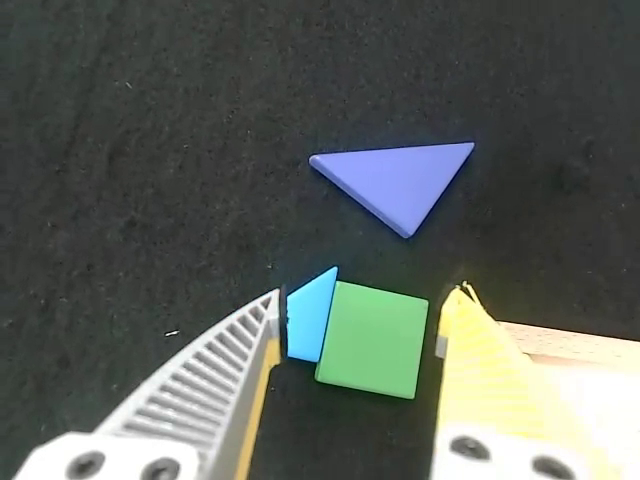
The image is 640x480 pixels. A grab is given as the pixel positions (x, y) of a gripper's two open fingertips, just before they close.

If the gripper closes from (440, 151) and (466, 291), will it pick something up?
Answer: No

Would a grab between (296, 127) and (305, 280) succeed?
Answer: No

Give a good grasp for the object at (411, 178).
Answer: [[384, 125], [404, 265]]

